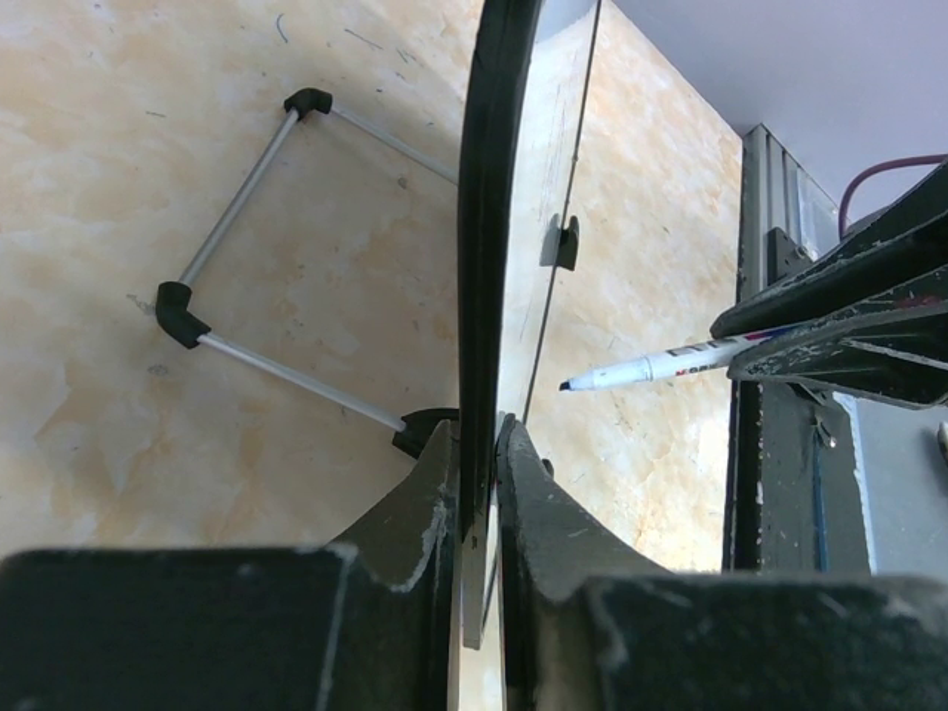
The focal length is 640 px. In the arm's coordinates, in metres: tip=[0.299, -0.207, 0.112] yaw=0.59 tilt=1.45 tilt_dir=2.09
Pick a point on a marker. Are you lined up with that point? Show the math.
Marker: at (702, 356)
Spot straight below the gripper: (324, 546)
Offset right in the image ~ 0.090 m
Offset up in the image ~ 0.053 m
Image right, in the arm's axes = (cos(yaw), sin(yaw)) = (cos(0.59), sin(0.59)) = (0.831, 0.556)
Image up, in the arm's axes = (-sin(yaw), cos(yaw)) = (-0.556, 0.831)
Move = offset right * image right + offset up * image up = 0.090 * (0.831, 0.556) + 0.053 * (-0.556, 0.831) = (0.045, 0.094) m
New position = tip + move = (0.299, -0.207) + (0.045, 0.094) = (0.344, -0.113) m
Length of the move = sqrt(0.045**2 + 0.094**2) = 0.104 m
Lined up (within 0.02 m)? 0.104 >= 0.02, so no
